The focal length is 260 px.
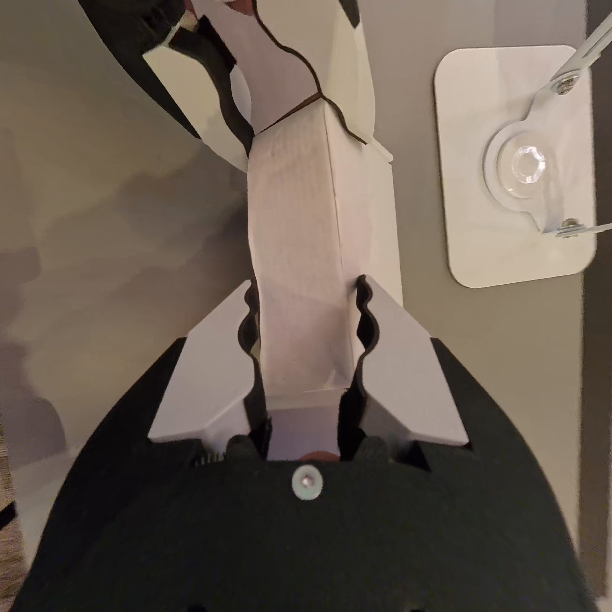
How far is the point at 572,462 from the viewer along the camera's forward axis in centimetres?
29.7

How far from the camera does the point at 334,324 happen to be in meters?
0.136

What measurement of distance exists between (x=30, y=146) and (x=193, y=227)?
13.7cm

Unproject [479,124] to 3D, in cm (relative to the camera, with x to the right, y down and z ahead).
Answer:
(16.9, -17.7, 25.1)

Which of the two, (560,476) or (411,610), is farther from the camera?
(560,476)

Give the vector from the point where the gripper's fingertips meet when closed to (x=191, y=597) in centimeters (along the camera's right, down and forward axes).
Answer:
(-1.7, 5.7, -11.5)

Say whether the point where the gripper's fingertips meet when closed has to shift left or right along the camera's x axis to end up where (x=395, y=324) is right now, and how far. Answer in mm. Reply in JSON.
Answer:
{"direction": "right", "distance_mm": 34}

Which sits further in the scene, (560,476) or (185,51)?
(560,476)

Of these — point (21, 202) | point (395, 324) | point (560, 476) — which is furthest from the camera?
point (560, 476)

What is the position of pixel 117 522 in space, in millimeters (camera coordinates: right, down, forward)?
(-33, 38, 45)

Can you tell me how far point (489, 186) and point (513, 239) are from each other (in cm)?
6.1

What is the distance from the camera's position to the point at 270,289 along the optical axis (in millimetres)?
143

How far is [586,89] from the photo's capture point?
0.856 feet

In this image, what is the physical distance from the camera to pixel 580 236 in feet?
0.893

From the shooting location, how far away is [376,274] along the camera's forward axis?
163mm

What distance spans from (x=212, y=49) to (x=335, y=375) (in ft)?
0.562

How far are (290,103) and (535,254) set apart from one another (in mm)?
285

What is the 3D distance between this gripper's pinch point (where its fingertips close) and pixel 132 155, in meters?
0.196

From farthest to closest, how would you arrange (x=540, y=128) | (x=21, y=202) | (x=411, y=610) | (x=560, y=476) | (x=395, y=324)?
(x=560, y=476) > (x=540, y=128) > (x=21, y=202) > (x=395, y=324) > (x=411, y=610)

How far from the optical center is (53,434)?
8.73 inches

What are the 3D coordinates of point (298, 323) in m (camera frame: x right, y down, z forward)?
(-0.004, 0.010, 0.140)

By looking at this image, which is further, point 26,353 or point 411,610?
point 26,353

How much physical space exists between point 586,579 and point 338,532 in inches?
20.47

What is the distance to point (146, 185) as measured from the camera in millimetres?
220

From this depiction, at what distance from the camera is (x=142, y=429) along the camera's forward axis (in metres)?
0.062

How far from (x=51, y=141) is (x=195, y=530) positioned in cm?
30.3

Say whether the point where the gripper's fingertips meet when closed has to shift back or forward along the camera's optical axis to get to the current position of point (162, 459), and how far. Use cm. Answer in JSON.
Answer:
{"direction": "back", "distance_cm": 9.6}
